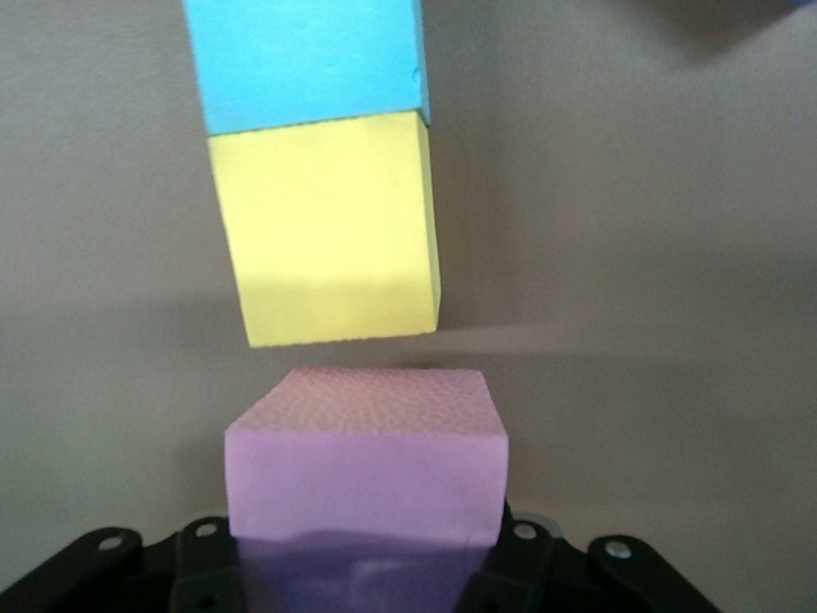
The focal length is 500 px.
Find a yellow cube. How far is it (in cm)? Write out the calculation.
Pixel: (327, 207)
Edges: (316, 122), (343, 339)
Apparent size = sqrt((343 - 316)^2 + (339 - 122)^2) = 219 px
Actual size: about 6.5 cm
Distance = focal length * actual size / apparent size = 500 * 6.5 / 219 = 14.8 cm
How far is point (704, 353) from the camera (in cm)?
20.3
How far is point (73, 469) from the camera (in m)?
0.242
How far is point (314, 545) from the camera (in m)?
0.105
